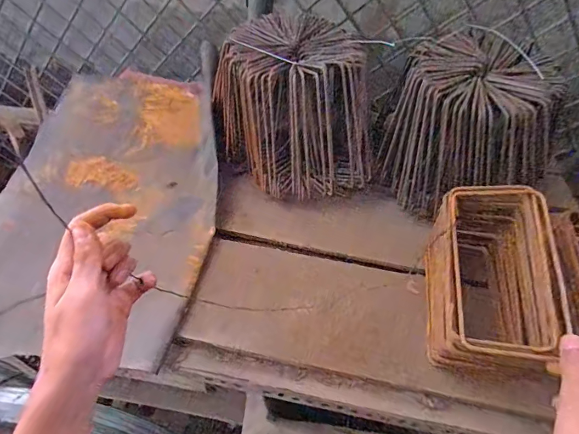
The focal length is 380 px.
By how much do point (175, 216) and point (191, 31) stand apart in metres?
0.576

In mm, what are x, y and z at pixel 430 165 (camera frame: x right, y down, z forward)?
(216, -79, 583)

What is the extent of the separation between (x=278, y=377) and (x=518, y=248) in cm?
34.3

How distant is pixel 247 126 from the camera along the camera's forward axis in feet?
2.008

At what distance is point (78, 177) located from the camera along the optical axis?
65.1cm

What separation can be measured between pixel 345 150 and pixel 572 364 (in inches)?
15.08

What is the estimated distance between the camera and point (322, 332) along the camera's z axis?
0.500 m

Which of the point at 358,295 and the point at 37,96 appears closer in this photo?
the point at 358,295

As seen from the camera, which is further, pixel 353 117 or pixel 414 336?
pixel 353 117

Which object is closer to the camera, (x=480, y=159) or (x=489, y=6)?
(x=480, y=159)

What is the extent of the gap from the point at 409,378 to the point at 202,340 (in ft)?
0.864

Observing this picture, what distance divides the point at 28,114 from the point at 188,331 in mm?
967

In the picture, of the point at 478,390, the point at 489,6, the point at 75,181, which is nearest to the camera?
the point at 478,390

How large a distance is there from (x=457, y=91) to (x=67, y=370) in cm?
56.0

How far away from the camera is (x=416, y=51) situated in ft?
1.953

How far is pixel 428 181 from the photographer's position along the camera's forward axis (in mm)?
595

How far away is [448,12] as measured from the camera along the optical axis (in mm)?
813

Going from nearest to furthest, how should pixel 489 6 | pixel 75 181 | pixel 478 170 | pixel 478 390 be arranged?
pixel 478 390 → pixel 478 170 → pixel 75 181 → pixel 489 6

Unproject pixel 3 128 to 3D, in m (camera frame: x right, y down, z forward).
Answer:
(-0.801, -0.248, 1.039)

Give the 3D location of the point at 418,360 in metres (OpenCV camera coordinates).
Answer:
(0.162, 0.182, 0.481)

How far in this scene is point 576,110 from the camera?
36.49 inches

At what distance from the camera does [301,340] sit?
1.593 feet

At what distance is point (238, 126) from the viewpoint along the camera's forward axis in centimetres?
61.9
